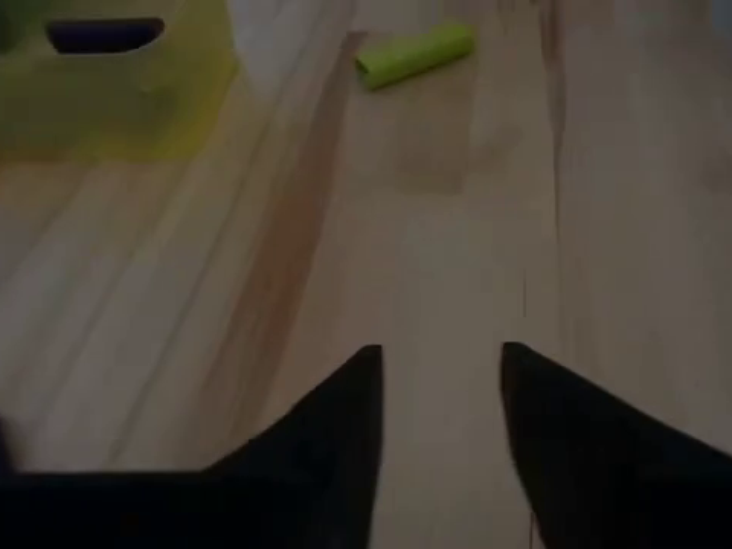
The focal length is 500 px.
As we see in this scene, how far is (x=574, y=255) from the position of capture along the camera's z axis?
0.710 ft

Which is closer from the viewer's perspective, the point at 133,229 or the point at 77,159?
the point at 133,229

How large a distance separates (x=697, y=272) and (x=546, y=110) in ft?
0.403

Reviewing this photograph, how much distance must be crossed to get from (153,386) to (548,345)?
0.526 ft

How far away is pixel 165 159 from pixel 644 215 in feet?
0.831

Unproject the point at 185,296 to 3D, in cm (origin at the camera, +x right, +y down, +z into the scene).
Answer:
(-8.1, 1.0, 22.9)

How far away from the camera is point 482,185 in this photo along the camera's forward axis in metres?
0.247

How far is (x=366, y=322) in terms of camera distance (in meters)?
0.209

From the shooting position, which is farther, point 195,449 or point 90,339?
point 90,339

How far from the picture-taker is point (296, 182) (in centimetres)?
26.3

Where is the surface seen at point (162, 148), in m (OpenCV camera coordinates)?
(-0.113, -0.070, 0.284)

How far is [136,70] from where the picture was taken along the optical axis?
0.240 metres

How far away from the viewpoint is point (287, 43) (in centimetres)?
34.1

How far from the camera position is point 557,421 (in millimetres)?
74

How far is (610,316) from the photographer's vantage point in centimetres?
19.7

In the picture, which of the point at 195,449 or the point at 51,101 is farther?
the point at 51,101

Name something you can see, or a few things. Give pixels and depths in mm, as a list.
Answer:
- lime block [415, 55]: 300 mm

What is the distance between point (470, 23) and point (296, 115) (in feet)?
0.461
